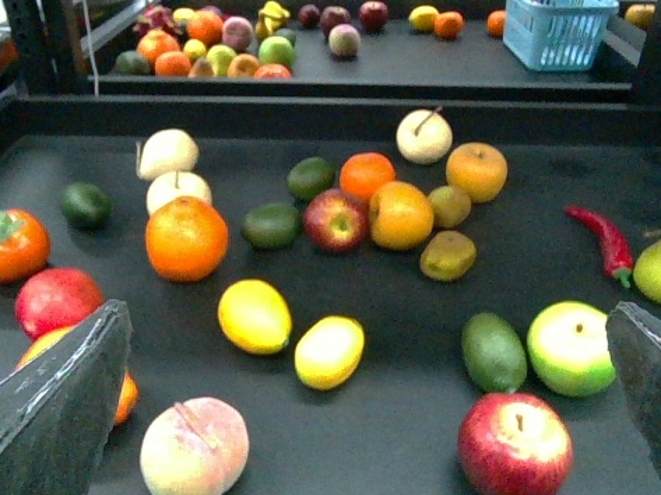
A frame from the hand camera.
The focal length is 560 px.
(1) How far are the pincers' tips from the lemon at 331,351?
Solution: 43.0 cm
